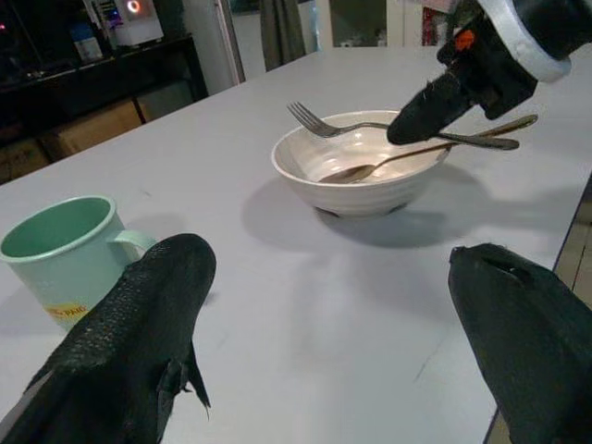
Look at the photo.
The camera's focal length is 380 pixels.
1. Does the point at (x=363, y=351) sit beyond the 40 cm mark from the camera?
no
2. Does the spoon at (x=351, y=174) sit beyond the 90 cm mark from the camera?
no
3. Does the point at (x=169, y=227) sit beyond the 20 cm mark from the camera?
yes
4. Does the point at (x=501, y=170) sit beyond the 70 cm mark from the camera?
no
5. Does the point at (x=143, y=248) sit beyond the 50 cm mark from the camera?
no
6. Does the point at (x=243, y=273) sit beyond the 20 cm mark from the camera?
yes
